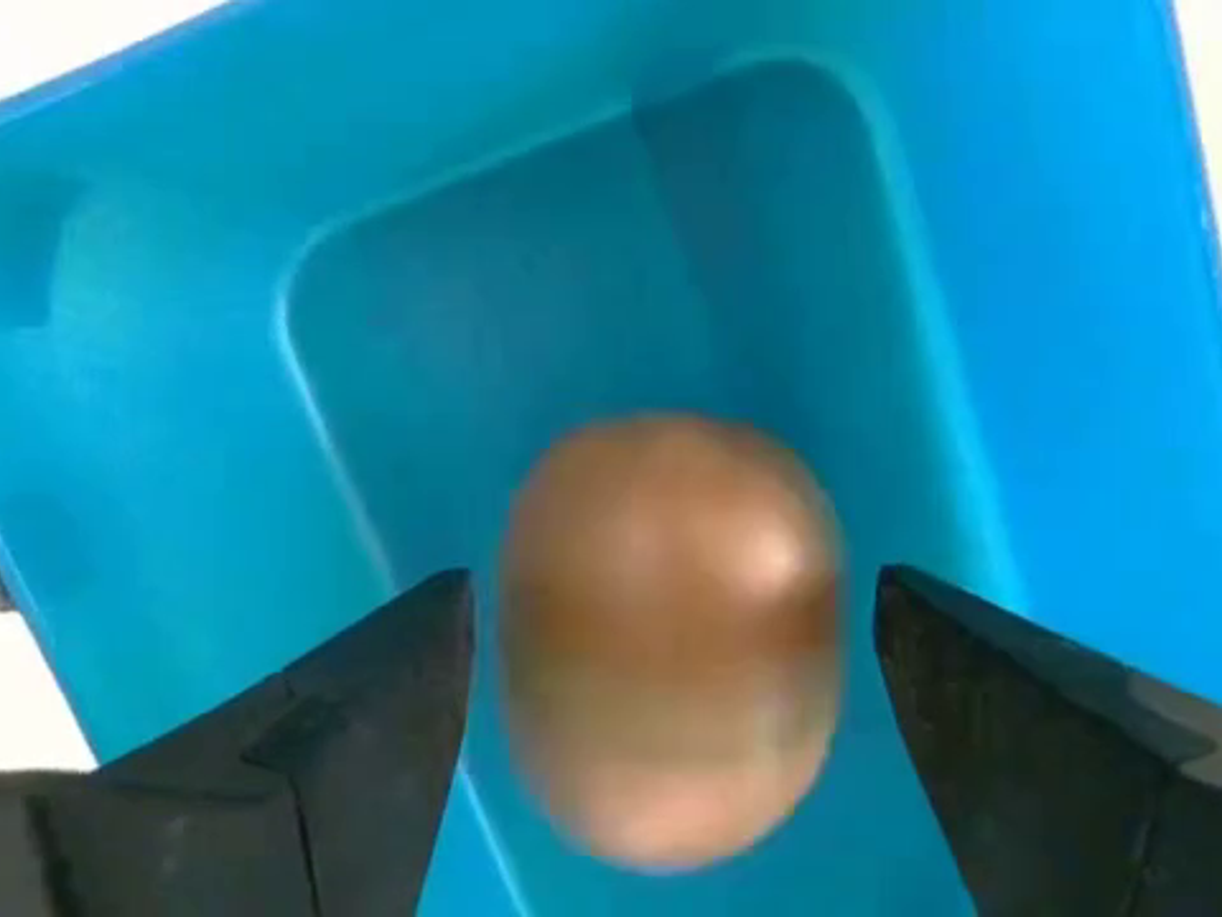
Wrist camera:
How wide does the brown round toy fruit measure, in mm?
46 mm
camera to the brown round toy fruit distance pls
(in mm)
103 mm
